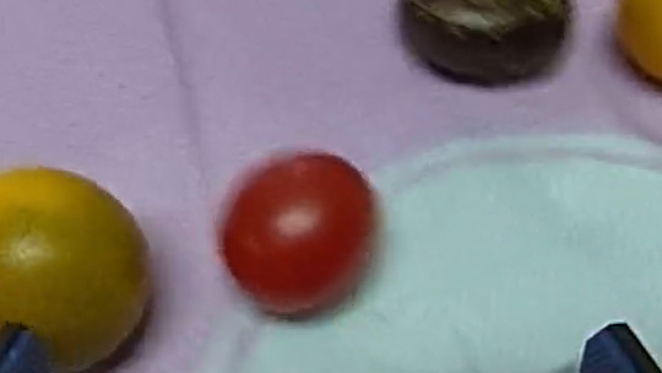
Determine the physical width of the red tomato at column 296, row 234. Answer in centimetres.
2.8 cm
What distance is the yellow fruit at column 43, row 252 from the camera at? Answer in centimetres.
11.8 cm
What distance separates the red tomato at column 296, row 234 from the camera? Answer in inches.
5.1 in
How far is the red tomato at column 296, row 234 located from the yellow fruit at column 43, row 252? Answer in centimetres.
4.3 cm
